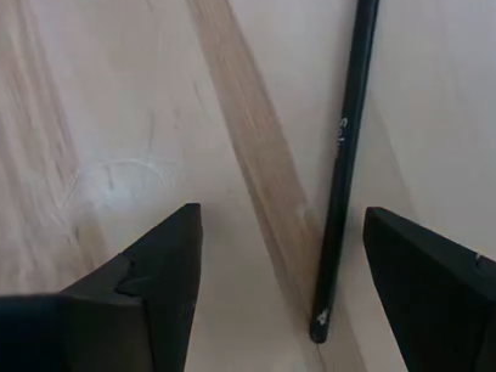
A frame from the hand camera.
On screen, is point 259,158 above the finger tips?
Yes.
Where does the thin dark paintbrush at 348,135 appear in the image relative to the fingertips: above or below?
The thin dark paintbrush at 348,135 appears above the fingertips in the image.
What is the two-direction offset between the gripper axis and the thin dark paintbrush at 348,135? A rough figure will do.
The move is 2 cm right and 2 cm up.
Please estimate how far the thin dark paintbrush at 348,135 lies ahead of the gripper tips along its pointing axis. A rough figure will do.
Approximately 1 cm.
